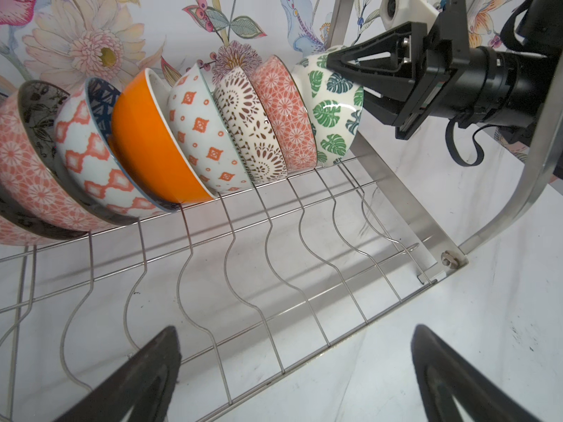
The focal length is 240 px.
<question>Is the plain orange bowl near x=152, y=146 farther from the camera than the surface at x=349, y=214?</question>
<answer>No</answer>
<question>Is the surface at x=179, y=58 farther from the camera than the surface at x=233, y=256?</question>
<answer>Yes</answer>
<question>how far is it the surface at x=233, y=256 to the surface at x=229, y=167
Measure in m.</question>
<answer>0.098</answer>
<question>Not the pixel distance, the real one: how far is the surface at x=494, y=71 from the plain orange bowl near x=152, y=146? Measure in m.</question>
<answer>0.264</answer>
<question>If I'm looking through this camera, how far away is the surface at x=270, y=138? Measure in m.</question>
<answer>0.201</answer>
